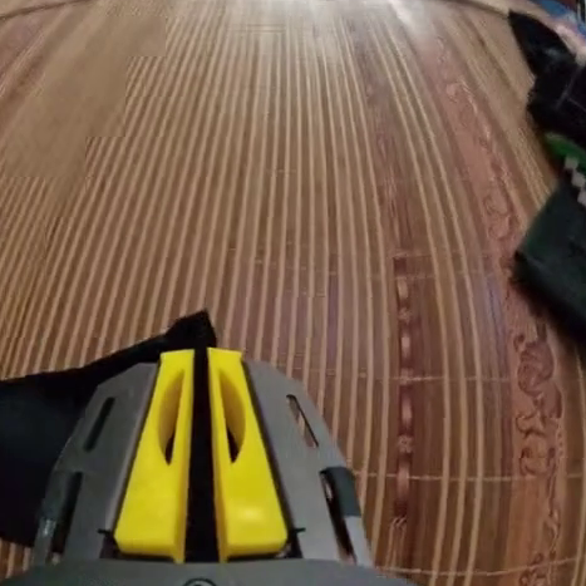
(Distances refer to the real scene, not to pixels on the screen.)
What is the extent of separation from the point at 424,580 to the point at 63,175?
46.2cm

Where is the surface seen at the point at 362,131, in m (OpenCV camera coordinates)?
(0.079, -0.168, 0.359)

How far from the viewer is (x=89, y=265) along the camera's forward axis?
261 mm

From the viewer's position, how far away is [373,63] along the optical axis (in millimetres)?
416

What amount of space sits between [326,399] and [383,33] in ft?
1.684

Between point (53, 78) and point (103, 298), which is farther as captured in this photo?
point (53, 78)

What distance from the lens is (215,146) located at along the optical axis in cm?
33.0

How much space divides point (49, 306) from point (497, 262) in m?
0.376

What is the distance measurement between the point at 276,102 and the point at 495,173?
24.0 centimetres

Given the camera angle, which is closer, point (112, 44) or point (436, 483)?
point (436, 483)

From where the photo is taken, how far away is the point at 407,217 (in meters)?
0.311

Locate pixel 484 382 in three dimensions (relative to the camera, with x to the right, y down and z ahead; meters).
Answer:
(0.144, 0.061, 0.244)

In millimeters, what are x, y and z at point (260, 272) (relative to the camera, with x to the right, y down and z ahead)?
(-25, -16, 277)

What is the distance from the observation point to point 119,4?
47.7 cm

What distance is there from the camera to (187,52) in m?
0.403

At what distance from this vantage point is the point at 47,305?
24.0cm

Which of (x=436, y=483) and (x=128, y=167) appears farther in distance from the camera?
(x=128, y=167)

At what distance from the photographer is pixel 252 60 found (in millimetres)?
402

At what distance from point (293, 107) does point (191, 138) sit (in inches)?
4.67

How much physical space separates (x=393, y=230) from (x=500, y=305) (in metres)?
0.108

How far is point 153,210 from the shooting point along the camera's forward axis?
290 mm
